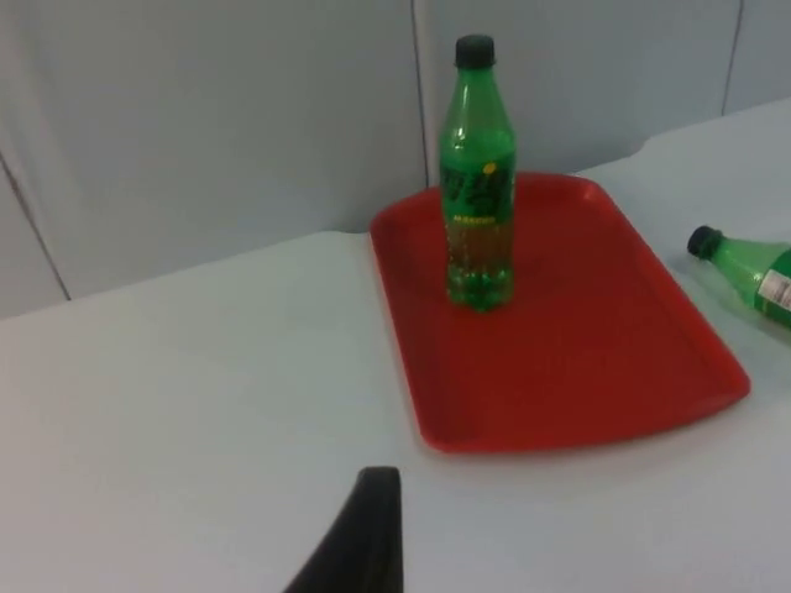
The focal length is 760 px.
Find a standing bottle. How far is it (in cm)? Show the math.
Position in the image: (480, 187)
Endpoints: (474, 310), (479, 35)
Size in pixels = sqrt((479 - 474)^2 + (310 - 35)^2) = 275 px
Actual size ≈ 23.9 cm
Distance = focal length * actual size / size in pixels = 760 * 23.9 / 275 = 66.1 cm
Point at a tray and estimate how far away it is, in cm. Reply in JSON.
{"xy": [593, 358], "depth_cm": 62.8}
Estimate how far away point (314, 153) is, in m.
0.766
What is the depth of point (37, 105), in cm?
64.6
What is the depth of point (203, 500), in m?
0.552
